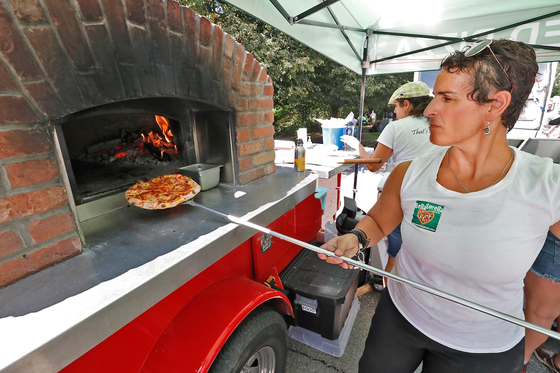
> the sunglasses on head further from lens than the pizza crust
Nope
> the depth at the black plastic container (mm)?
1312 millimetres or so.
> Quick one: depth of the person in background near <399, 144> (mm)?
Approximately 1805 millimetres.
